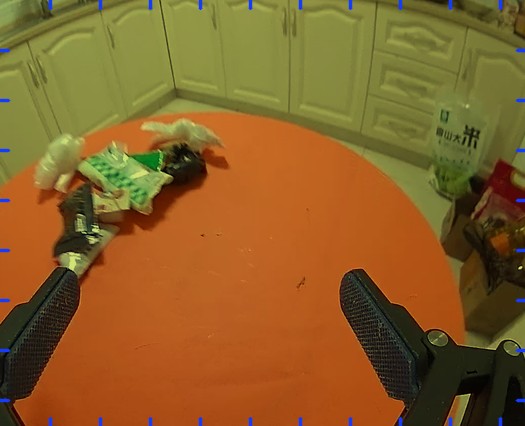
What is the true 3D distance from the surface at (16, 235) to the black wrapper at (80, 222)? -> Estimated: 103 mm.
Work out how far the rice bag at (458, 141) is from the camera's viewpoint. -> That's 1156 mm.
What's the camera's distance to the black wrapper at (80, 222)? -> 263 mm.
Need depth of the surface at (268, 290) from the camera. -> It's about 246 mm away.
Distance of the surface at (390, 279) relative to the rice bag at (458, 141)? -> Looks like 1237 mm.
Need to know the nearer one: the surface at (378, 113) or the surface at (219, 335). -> The surface at (219, 335), by the look of it.
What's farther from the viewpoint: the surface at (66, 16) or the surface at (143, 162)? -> the surface at (66, 16)
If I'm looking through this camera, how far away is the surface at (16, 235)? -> It's 272 mm away.
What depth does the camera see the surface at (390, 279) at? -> About 250 mm from the camera.
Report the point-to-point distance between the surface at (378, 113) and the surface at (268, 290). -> Straight line: 1392 mm.
